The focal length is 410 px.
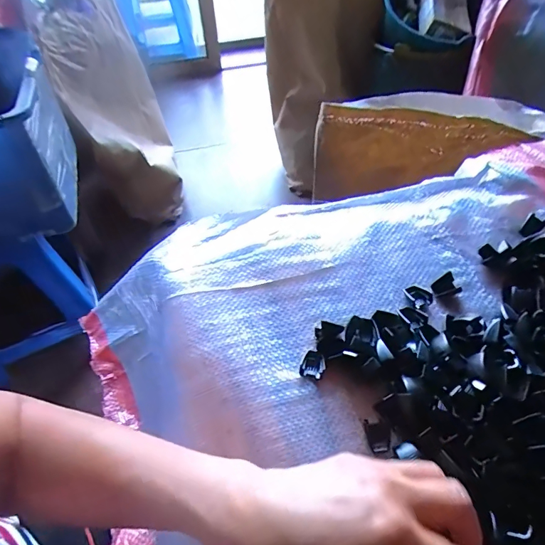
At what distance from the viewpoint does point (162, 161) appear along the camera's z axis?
144.3 cm

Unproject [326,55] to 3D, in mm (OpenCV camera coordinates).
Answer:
(174, -694, 1316)

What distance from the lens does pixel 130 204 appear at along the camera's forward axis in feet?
4.71

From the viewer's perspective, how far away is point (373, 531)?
0.19 meters

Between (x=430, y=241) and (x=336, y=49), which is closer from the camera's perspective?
(x=430, y=241)

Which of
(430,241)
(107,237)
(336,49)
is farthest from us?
(107,237)

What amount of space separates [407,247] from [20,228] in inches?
28.77

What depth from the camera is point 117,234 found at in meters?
1.59

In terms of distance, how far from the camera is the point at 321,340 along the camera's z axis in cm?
33.9

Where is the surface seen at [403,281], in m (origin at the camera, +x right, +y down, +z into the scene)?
(0.121, 0.008, 0.381)

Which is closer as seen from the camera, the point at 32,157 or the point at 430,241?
the point at 430,241

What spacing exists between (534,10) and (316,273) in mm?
1115

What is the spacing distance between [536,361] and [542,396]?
2.9cm

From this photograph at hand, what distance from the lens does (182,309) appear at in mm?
368

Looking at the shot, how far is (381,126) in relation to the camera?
2.075 ft

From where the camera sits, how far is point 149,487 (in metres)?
0.24

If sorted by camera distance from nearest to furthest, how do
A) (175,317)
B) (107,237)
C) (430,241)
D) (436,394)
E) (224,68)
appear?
(436,394), (175,317), (430,241), (107,237), (224,68)

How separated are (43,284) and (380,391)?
2.886 feet

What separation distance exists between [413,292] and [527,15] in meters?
1.07

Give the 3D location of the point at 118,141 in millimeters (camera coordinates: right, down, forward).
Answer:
(-431, -368, 1154)

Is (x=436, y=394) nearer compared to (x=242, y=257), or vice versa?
(x=436, y=394)

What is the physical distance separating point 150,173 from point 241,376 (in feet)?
3.60

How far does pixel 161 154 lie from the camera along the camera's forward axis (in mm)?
1400
